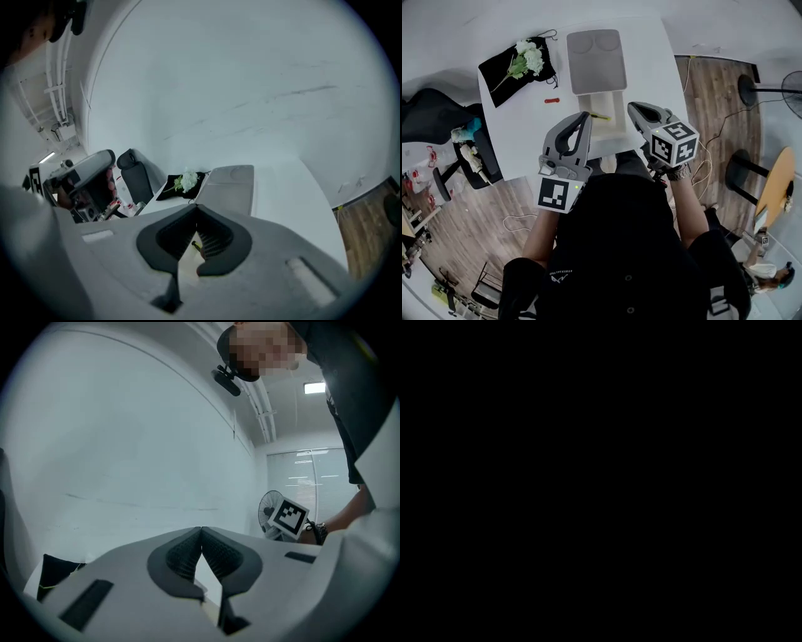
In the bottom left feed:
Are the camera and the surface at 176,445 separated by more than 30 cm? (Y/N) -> Y
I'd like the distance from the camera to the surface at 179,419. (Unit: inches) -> The depth is 21.6 in.
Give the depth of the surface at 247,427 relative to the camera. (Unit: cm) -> Estimated at 171.4 cm.
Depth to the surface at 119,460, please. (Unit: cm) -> 33.0 cm or so.
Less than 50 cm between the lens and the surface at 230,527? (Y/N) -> N
